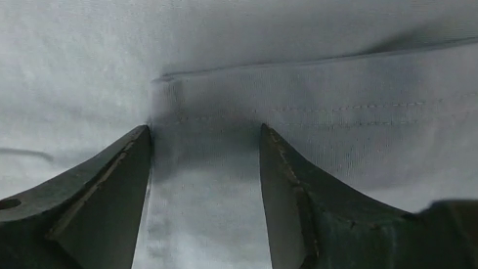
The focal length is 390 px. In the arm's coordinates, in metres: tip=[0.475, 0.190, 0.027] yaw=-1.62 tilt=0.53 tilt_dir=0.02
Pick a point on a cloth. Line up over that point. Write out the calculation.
Cloth: at (43, 16)
Going straight down, the gripper lands at: (203, 135)
Gap right in the image ≈ -0.058 m
Gap up in the image ≈ 0.045 m
Image right, in the arm's axes = (cos(yaw), sin(yaw)) = (cos(-1.62), sin(-1.62)) = (-0.049, -0.999)
Image up, in the arm's axes = (-sin(yaw), cos(yaw)) = (0.999, -0.049)
Move = gap right × image right + gap up × image up = -0.058 × (-0.049, -0.999) + 0.045 × (0.999, -0.049) = (0.048, 0.056) m
New position = tip + move = (0.475, 0.190) + (0.048, 0.056) = (0.523, 0.246) m
Length of the move = √(0.048² + 0.056²) = 0.074 m
Already lined up (within 0.02 m)? 0.074 ≥ 0.02, so no
